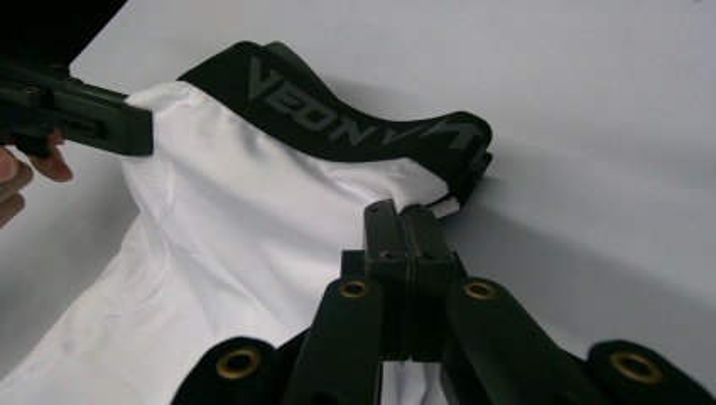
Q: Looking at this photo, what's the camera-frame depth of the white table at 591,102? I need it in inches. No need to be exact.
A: 6 in.
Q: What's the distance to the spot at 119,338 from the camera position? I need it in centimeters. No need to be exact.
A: 21 cm.
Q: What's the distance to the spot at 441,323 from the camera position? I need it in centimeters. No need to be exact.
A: 7 cm.
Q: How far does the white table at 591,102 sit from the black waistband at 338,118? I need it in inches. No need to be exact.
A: 5 in.
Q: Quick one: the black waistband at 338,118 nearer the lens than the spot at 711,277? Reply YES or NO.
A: NO.
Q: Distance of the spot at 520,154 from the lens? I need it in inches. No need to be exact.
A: 6 in.
